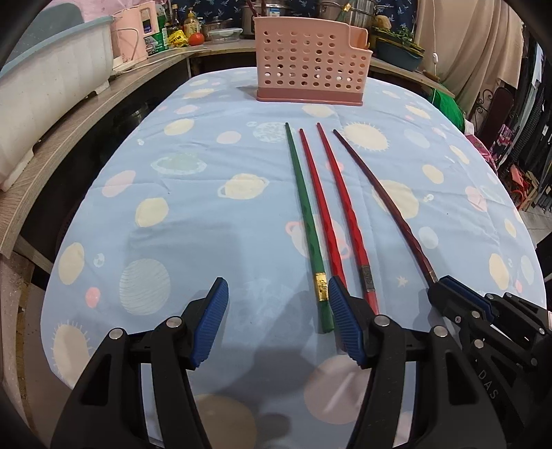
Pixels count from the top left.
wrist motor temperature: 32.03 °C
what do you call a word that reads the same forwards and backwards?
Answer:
it's called a palindrome.
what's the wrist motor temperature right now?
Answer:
it's reading 32.03 °c.
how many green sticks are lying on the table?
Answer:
there's just one green stick.
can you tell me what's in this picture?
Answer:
a few red and green sticks that look like chopsticks are lying on a table with a light blue dotted cover, with a pink holder full of holes at the far end and black gripper fingers in front.
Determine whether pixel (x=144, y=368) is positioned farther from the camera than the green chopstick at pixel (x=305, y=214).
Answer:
nope
